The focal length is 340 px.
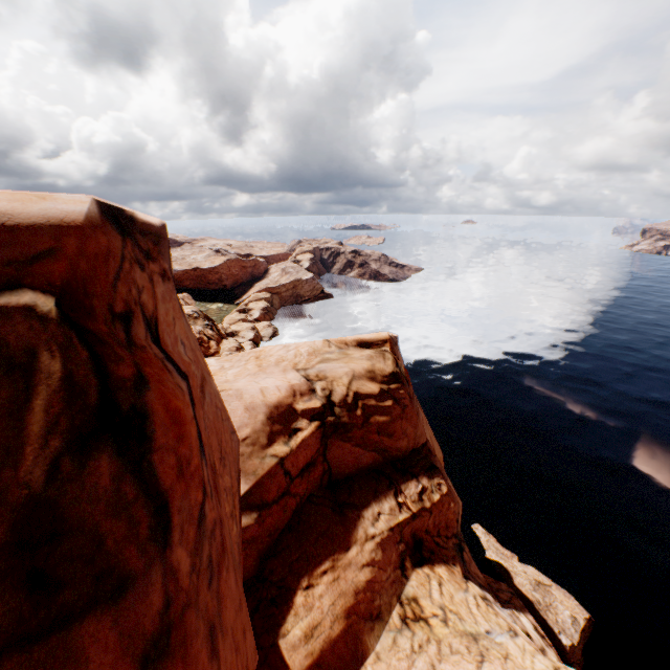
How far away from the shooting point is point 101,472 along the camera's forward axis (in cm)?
234

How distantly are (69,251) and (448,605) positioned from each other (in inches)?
632

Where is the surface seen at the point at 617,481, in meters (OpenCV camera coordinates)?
(29.82, 15.43, 35.41)

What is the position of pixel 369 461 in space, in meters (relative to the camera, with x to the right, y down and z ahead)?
(1.70, 6.31, 16.77)

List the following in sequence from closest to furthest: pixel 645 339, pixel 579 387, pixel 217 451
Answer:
pixel 217 451, pixel 579 387, pixel 645 339

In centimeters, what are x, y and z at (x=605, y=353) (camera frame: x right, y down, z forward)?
(5094, 345, 6306)

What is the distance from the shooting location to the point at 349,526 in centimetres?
1391

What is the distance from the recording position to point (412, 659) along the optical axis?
36.2 ft

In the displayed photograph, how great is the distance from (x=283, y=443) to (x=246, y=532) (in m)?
3.55

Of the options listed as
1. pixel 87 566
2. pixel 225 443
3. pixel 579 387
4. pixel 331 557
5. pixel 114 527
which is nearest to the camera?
pixel 87 566

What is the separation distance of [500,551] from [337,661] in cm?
2422

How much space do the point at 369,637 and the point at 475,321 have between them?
249 feet

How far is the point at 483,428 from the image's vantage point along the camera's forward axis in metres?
43.5

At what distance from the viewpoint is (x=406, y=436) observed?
18.0 metres

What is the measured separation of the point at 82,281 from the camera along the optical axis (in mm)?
3061

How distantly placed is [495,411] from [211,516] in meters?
50.0

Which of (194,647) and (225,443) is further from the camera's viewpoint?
(225,443)

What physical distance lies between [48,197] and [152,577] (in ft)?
12.1

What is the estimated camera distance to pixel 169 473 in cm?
291

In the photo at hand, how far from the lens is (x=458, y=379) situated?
5497cm

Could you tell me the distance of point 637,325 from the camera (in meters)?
75.9

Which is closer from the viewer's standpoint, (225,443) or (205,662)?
(205,662)

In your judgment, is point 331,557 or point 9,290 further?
point 331,557
